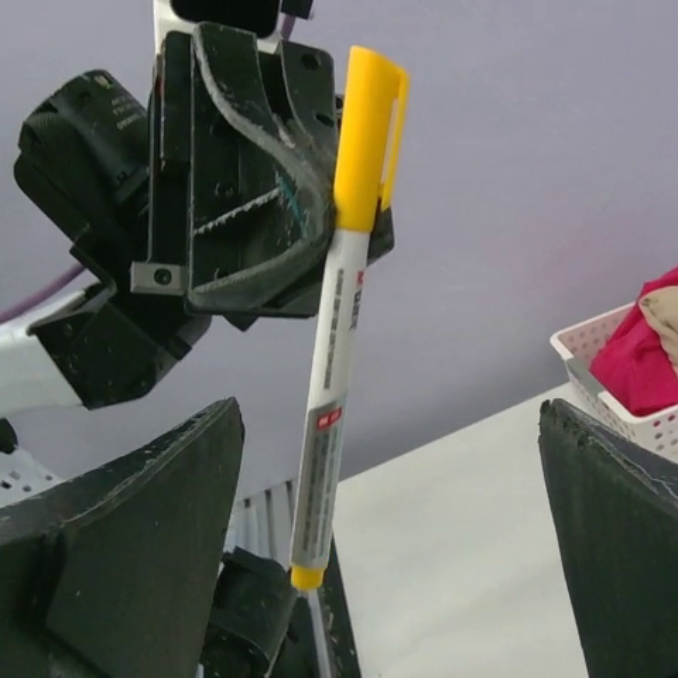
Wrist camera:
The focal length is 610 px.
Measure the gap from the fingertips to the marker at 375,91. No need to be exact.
~8 cm
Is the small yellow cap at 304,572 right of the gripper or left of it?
left
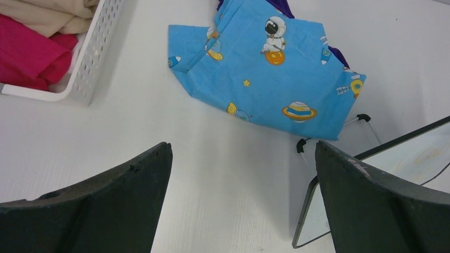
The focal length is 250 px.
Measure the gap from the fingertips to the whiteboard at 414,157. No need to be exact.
~26 cm
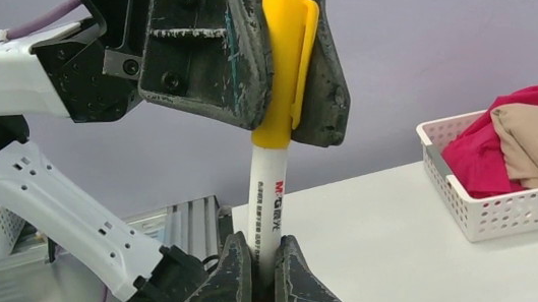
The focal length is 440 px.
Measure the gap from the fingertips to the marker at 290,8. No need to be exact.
~8 cm
